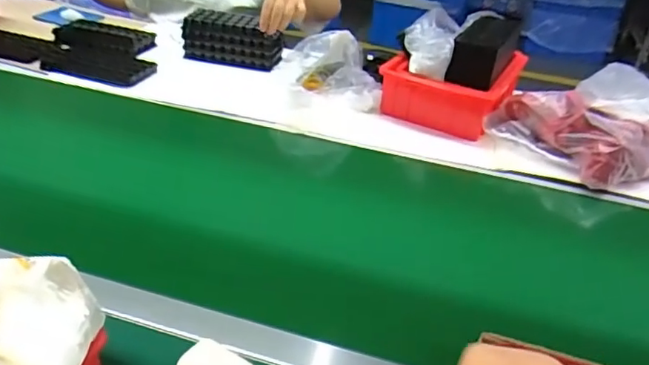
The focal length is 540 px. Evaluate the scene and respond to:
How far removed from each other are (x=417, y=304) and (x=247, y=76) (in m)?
0.56

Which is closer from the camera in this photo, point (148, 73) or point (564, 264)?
point (564, 264)

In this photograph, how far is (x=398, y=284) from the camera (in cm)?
109.7

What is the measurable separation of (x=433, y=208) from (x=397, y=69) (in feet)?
0.93

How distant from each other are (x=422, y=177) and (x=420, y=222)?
0.09 meters

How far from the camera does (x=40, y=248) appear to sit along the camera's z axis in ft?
4.37

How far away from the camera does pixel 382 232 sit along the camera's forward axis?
1.10 meters

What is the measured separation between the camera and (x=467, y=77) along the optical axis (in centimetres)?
94.9

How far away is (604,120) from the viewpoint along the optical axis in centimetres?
83.7

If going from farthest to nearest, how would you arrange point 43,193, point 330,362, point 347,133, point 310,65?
point 43,193 > point 310,65 > point 347,133 > point 330,362

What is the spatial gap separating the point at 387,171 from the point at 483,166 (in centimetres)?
26.6

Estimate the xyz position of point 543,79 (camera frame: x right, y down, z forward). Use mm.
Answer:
(647, -303, 1598)

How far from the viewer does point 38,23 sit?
4.391 feet

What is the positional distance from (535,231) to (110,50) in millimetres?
921

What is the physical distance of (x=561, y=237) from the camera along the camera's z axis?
943mm

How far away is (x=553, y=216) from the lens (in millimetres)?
946

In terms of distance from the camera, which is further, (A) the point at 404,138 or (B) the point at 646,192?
(B) the point at 646,192

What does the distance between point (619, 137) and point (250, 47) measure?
727 millimetres

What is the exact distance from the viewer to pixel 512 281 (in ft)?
3.27

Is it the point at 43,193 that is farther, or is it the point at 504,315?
the point at 43,193

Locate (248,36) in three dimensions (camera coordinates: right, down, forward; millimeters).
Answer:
(-161, -309, 1149)

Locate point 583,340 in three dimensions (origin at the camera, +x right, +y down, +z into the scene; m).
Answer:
(0.420, 0.257, 0.878)

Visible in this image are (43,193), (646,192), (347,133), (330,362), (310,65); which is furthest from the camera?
(43,193)
